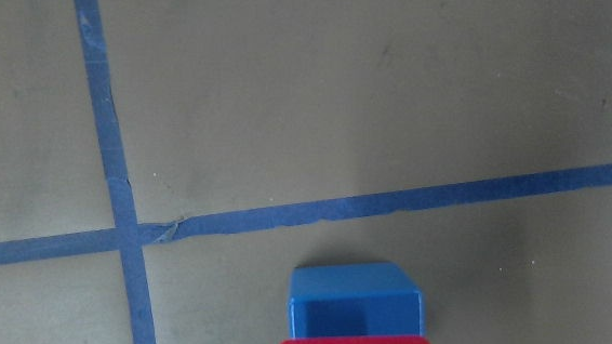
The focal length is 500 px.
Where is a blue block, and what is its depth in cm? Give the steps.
Position in the image: (364, 298)
Opposite edges: (288, 302), (421, 298)
Span in pixels = √((421 - 288)² + (302 - 298)²) = 133 px
Actual span ≈ 4.9 cm
Depth = focal length × actual span / span in pixels = 500 × 4.9 / 133 = 18.4 cm
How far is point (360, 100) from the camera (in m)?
0.222
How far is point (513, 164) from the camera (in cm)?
22.8
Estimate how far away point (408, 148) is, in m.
0.225
